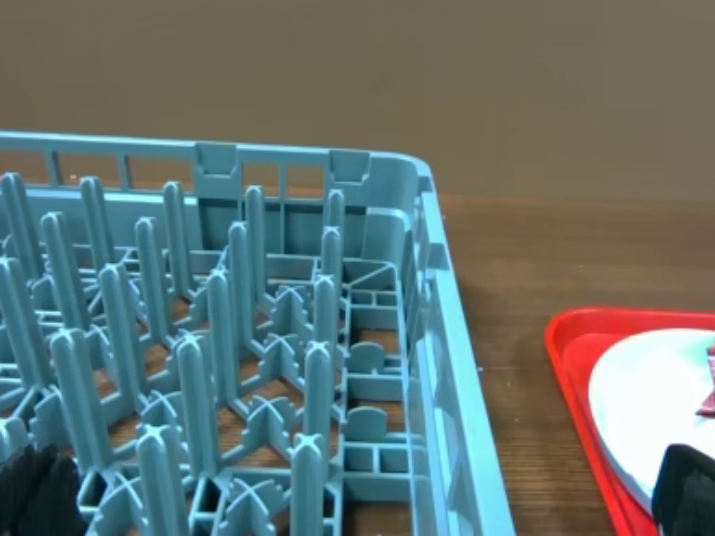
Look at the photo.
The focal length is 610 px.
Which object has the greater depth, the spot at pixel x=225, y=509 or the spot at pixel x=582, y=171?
The spot at pixel x=582, y=171 is the farther one.
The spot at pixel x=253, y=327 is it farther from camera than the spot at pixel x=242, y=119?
No.
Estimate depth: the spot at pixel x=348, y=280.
I'd estimate 46.1 centimetres.
